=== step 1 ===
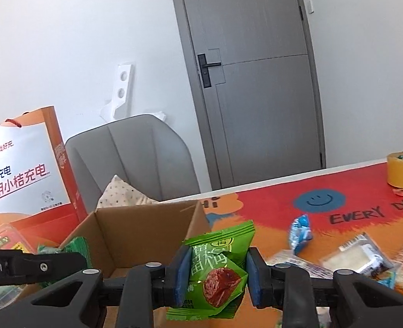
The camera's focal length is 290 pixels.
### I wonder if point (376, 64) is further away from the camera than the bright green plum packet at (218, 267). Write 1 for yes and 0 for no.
1

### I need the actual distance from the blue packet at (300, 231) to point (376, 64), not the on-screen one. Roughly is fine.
Roughly 4 ft.

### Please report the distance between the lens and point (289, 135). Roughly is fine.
Roughly 7 ft.

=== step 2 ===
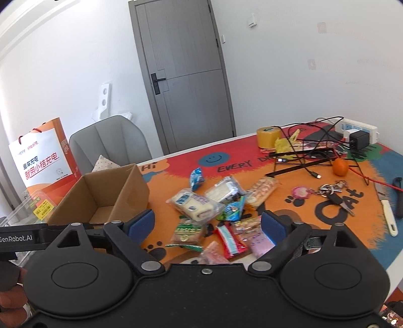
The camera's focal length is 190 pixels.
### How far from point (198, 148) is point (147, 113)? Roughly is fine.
Roughly 5 ft.

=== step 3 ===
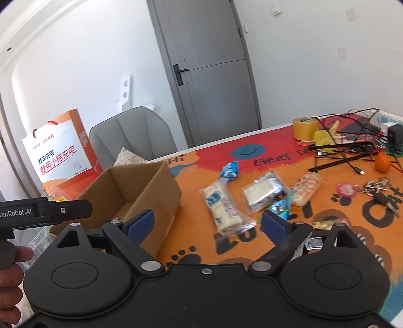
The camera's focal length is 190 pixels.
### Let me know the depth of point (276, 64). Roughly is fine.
Roughly 4 ft.

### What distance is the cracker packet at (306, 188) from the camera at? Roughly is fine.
Roughly 1 ft.

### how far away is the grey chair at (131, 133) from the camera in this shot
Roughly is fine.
Roughly 3 ft.

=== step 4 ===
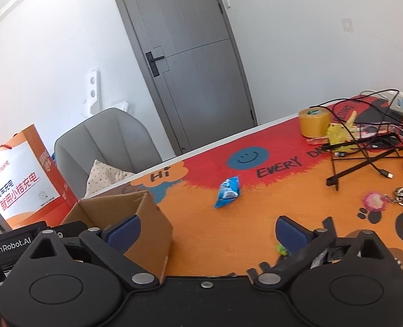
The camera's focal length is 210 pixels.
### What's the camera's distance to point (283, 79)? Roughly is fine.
Roughly 4 ft.

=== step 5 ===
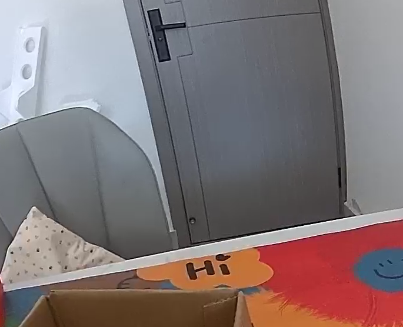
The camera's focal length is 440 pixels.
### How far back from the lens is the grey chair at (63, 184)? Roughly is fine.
Roughly 3 ft.

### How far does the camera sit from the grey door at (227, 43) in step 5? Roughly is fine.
Roughly 6 ft.

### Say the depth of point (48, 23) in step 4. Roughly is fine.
Roughly 4 ft.

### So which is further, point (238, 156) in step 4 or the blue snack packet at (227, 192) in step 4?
Point (238, 156) in step 4.

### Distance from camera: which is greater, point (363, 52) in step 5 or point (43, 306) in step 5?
Point (363, 52) in step 5.

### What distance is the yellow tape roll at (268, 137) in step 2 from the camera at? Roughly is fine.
Roughly 2 ft.

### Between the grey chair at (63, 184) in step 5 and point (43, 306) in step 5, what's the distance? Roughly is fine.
Roughly 2 ft.

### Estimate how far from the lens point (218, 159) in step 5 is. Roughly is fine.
Roughly 7 ft.

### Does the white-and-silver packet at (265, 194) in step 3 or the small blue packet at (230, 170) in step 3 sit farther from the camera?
The small blue packet.

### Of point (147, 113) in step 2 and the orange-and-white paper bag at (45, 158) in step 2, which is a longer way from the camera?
Point (147, 113) in step 2.

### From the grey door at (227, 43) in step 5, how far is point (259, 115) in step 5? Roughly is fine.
Roughly 1 ft.

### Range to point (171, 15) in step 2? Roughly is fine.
Roughly 5 ft.

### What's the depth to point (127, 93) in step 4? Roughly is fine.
Roughly 6 ft.

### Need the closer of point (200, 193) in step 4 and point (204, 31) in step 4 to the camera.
Point (200, 193) in step 4.

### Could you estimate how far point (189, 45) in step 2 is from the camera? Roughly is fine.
Roughly 6 ft.

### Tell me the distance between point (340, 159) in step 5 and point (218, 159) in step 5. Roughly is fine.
Roughly 2 ft.

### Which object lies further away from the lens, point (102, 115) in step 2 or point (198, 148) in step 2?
Point (102, 115) in step 2.

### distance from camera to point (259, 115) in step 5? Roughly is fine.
Roughly 7 ft.

